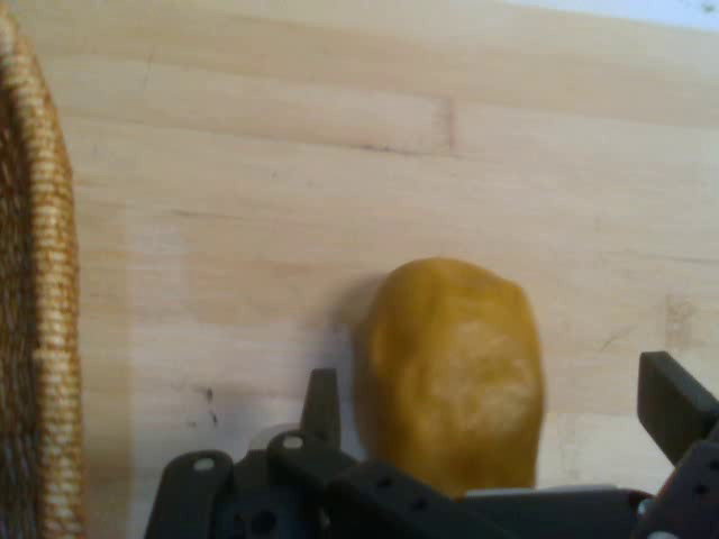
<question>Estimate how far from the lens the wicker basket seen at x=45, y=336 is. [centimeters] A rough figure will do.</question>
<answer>16cm</answer>
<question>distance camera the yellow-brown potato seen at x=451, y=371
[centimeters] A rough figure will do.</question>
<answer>20cm</answer>
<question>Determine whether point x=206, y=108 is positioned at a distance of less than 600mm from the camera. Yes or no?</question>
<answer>yes</answer>
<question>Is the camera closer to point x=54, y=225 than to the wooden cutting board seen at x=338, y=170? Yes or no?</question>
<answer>yes</answer>
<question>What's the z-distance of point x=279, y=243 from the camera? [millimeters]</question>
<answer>249mm</answer>
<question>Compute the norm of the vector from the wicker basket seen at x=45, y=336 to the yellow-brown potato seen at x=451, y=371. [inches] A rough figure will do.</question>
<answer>4in</answer>
